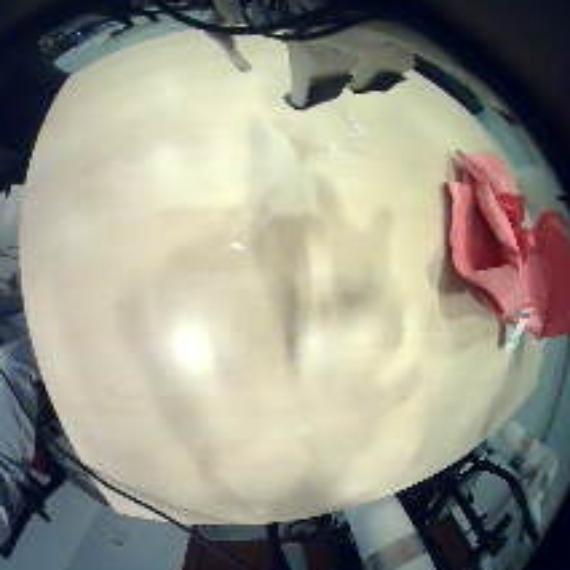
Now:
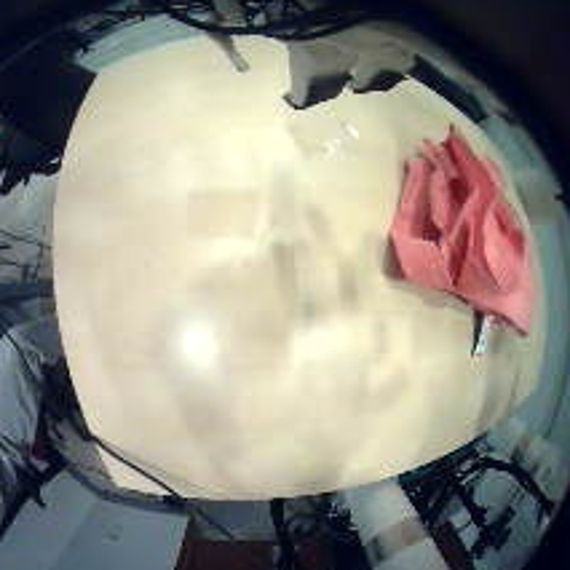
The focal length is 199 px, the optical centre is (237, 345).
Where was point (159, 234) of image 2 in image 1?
[141, 239]
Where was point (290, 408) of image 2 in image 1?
[289, 426]
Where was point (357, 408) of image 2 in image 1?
[359, 424]
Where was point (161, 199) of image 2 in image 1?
[144, 200]
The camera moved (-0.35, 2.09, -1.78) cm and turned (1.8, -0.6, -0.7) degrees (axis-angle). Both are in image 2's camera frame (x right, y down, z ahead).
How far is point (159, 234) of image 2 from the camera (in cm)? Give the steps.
Match in image 1: (141, 239)
Lens distortion: too large to triangulate
Depth: about 16.8 cm
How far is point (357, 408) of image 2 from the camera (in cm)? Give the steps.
Match in image 1: (359, 424)
Lens distortion: too large to triangulate
Depth: about 19.8 cm
